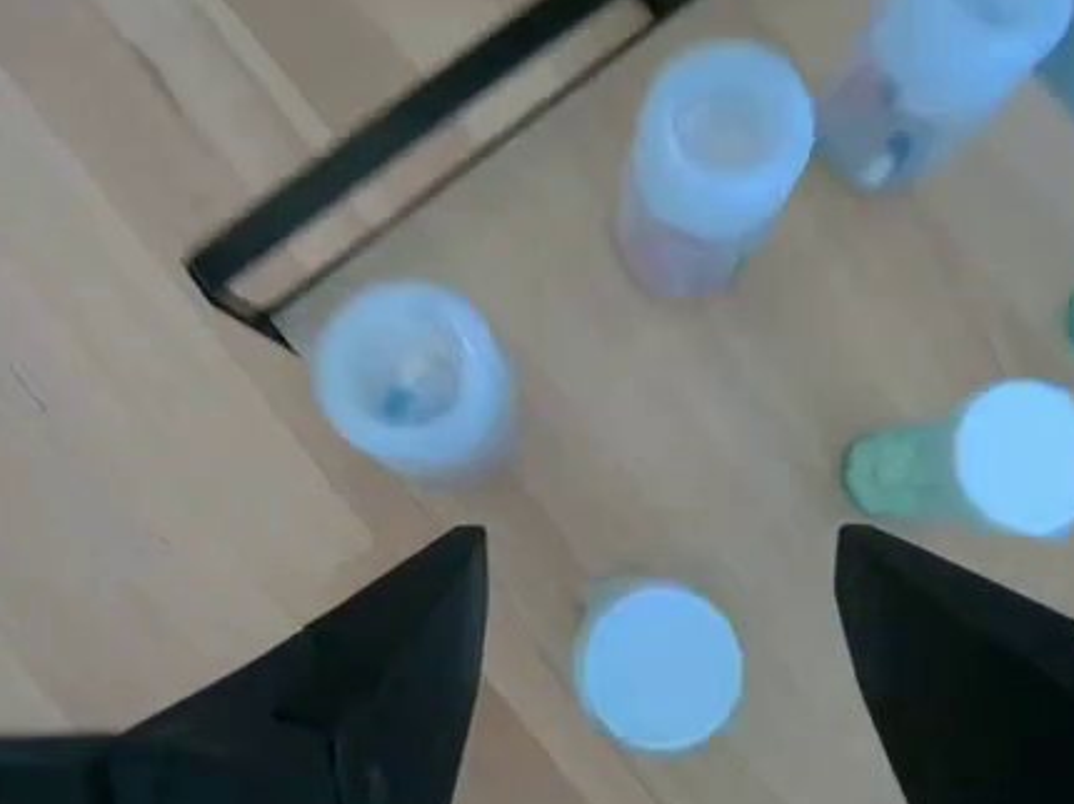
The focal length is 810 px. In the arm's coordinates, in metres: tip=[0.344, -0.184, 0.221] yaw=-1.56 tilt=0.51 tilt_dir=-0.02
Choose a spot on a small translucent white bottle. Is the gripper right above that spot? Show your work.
Small translucent white bottle: pixel (720, 153)
Spot straight below the gripper: (626, 549)
Error right in the image ≈ 0.014 m
Error up in the image ≈ 0.072 m
Image right, in the arm's axes = (cos(yaw), sin(yaw)) = (cos(-1.56), sin(-1.56)) = (0.011, -1.000)
Image up, in the arm's axes = (-sin(yaw), cos(yaw)) = (1.000, 0.011)
Move = error right × image right + error up × image up = 0.014 × (0.011, -1.000) + 0.072 × (1.000, 0.011) = (0.072, -0.013) m
Target = tip + move = (0.344, -0.184) + (0.072, -0.013) = (0.416, -0.197) m
Distance to move = √(0.072² + (-0.013)²) = 0.073 m
Lined up (within 0.02 m)? 0.073 ≥ 0.02, so no
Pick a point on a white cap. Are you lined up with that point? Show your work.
White cap: pixel (1030, 448)
Spot straight below the gripper: (626, 549)
Error right in the image ≈ 0.066 m
Error up in the image ≈ 0.018 m
Image right, in the arm's axes = (cos(yaw), sin(yaw)) = (cos(-1.56), sin(-1.56)) = (0.011, -1.000)
Image up, in the arm's axes = (-sin(yaw), cos(yaw)) = (1.000, 0.011)
Move = error right × image right + error up × image up = 0.066 × (0.011, -1.000) + 0.018 × (1.000, 0.011) = (0.019, -0.066) m
Target = tip + move = (0.344, -0.184) + (0.019, -0.066) = (0.363, -0.250) m
Distance to move = √(0.019² + (-0.066)²) = 0.069 m
Lined up (within 0.02 m)? 0.069 ≥ 0.02, so no
